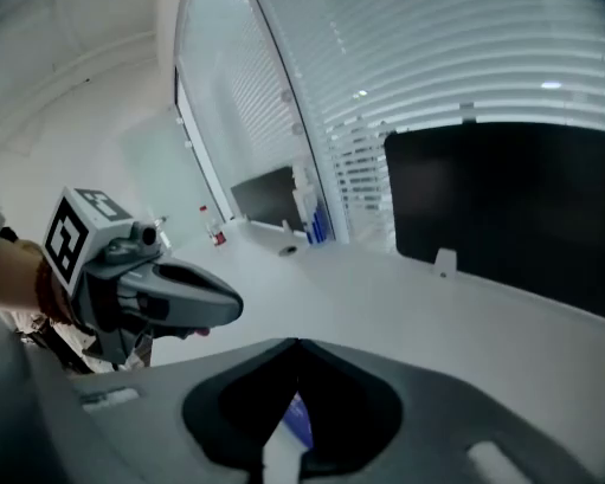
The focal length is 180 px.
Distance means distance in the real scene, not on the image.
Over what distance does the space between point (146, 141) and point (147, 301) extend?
8.617ft

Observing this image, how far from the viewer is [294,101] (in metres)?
0.398

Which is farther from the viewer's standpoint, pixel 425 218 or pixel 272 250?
pixel 272 250

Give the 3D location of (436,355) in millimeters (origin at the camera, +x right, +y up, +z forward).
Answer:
(180, -151, 182)

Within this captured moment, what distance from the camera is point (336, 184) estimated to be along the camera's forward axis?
1.500 ft

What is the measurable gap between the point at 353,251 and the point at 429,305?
245 mm

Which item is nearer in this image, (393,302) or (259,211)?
(393,302)

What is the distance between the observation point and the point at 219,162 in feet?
3.746

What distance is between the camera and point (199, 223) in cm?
214.7

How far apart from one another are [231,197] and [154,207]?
4.754 ft

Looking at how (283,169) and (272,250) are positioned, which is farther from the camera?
(272,250)

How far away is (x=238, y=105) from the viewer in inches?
24.18

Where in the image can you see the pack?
[296, 419]

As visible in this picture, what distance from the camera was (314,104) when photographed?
14.52 inches

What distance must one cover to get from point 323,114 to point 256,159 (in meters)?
0.434

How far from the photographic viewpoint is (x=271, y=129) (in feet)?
1.775

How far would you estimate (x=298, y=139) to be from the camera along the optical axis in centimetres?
45.7

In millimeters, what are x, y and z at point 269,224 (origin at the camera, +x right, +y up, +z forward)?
(-162, 87, 863)
